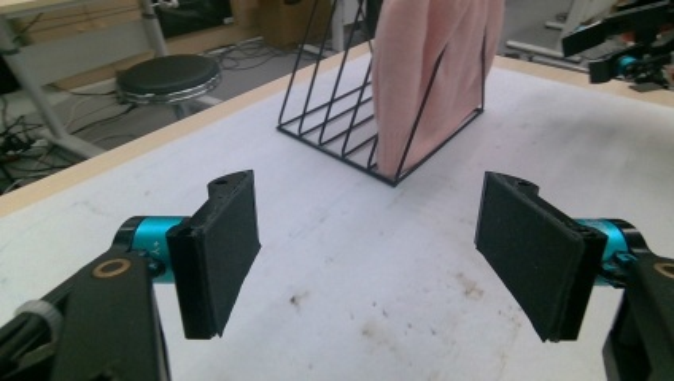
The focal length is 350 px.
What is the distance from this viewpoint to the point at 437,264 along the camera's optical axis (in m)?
0.241

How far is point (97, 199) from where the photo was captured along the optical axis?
29.9 centimetres

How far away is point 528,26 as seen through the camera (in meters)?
2.883

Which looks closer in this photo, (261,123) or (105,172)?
(105,172)

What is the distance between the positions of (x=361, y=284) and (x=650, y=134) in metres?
0.385

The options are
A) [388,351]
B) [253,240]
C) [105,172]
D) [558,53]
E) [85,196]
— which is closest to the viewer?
[253,240]

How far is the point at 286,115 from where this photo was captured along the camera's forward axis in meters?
0.416

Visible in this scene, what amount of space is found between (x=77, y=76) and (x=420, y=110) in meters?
2.391

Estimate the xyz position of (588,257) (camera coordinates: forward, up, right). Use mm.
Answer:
(69, -14, 51)

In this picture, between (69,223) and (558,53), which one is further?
(558,53)

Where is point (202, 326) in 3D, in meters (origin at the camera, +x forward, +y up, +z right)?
(0.077, -0.031, -0.030)

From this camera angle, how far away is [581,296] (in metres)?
0.072

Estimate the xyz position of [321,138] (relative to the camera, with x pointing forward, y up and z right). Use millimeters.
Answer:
(360, 53, -14)

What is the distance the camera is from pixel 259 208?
0.288 m

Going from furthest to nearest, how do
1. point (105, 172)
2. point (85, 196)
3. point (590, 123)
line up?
point (590, 123), point (105, 172), point (85, 196)

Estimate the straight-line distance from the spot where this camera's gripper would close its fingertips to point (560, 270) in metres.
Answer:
0.055

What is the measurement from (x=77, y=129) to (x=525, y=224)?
6.735 ft

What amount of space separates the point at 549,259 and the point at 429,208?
21.1 centimetres

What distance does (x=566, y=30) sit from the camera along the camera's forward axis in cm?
223.8

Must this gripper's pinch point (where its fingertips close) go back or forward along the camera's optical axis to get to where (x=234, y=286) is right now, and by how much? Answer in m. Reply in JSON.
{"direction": "back", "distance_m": 0.024}

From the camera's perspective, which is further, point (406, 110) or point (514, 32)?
point (514, 32)

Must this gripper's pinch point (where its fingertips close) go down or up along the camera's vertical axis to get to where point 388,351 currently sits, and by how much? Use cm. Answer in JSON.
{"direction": "down", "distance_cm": 8.5}

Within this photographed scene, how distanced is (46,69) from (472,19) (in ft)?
5.773

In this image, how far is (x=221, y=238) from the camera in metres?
0.081

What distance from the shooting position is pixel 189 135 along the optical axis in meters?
0.382

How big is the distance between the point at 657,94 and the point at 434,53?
1.487 feet

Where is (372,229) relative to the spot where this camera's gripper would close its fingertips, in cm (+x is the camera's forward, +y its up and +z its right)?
(15.5, -2.5, 1.8)
